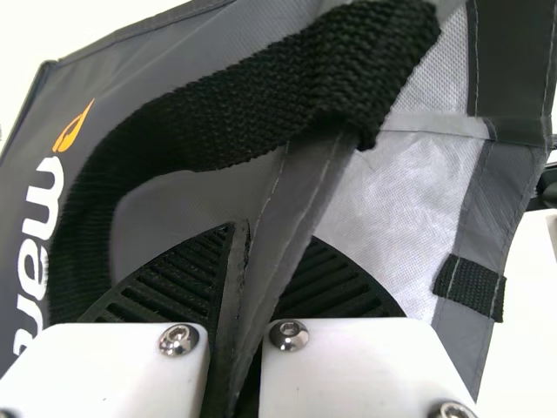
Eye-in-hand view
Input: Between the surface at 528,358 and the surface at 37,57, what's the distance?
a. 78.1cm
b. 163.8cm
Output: a.
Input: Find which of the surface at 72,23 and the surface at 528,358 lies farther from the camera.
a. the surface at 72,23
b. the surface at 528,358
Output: b.
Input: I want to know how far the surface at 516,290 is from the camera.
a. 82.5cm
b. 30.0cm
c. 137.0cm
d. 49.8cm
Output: d.
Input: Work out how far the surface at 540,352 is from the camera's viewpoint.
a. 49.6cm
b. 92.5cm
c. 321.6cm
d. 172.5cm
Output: a.
